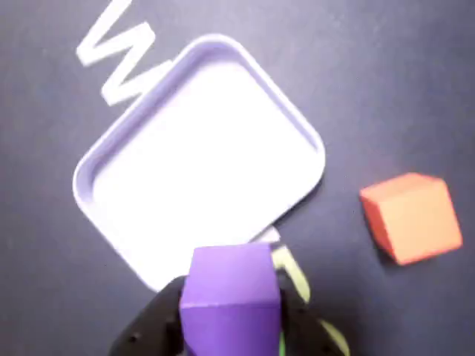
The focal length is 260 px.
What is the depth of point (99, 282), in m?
0.152
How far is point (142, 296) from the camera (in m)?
0.150
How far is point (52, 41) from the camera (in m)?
0.140
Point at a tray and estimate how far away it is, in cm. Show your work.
Location: (111, 159)
Opposite edges: (108, 239), (280, 91)
Size in the image = √((280 − 108)² + (239 − 91)²) = 227 px
Physical size ≈ 11.4 cm
Depth = focal length × physical size / size in the image = 260 × 11.4 / 227 = 13.1 cm
